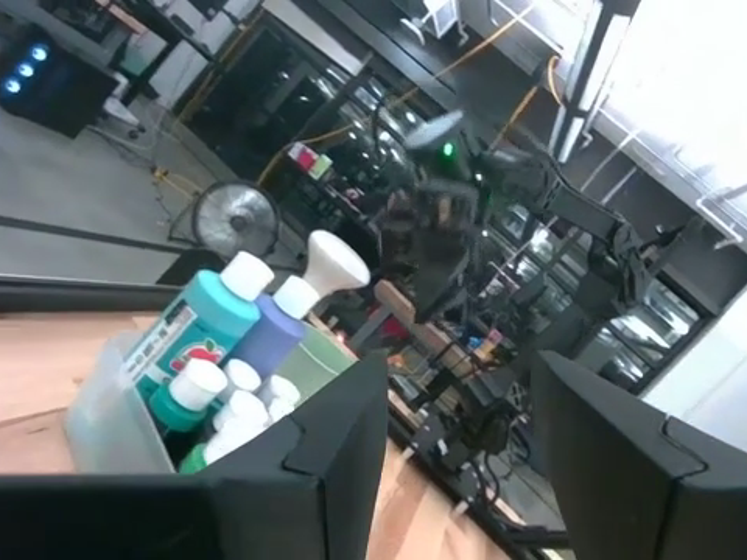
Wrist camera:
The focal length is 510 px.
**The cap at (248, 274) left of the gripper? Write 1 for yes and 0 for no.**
1

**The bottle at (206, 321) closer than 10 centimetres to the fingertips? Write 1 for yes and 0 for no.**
0

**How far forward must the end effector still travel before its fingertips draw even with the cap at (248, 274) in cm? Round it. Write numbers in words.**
twenty-two centimetres

